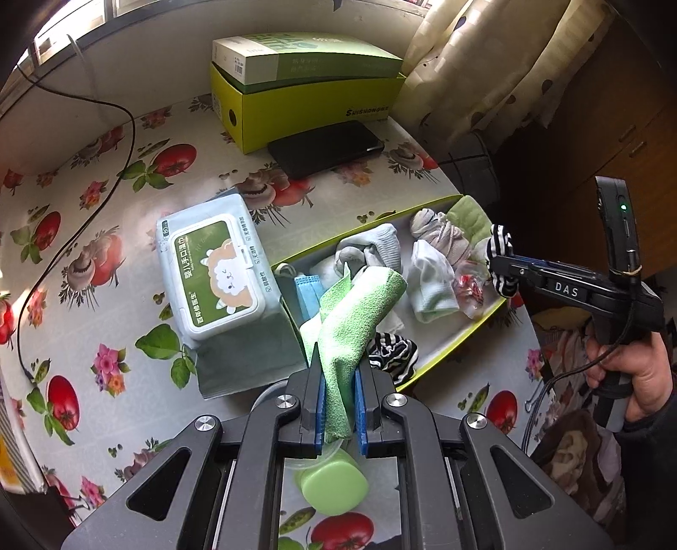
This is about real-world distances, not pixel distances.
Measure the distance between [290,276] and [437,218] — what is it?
179 millimetres

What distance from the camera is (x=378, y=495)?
206 mm

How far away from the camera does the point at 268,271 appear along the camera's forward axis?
20.1 cm

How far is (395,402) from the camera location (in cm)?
7.8

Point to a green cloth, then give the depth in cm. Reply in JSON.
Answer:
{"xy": [355, 320], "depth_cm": 10.4}

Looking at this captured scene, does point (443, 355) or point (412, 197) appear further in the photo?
point (412, 197)

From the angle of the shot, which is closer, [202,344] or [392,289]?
[392,289]

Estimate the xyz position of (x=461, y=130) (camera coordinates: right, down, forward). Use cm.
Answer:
(25.2, -31.0, 41.4)

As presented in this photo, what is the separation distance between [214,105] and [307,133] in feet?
0.551

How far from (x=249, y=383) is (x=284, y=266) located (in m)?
0.108

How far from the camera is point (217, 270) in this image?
0.182 meters

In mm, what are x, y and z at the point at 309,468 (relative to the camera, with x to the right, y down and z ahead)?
(-21, 142, 163)

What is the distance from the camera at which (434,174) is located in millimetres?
371

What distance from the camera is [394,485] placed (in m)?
0.213

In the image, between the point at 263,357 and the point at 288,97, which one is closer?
the point at 263,357

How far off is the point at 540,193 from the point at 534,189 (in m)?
0.028

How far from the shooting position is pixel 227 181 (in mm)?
287

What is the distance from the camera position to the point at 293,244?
0.278 m
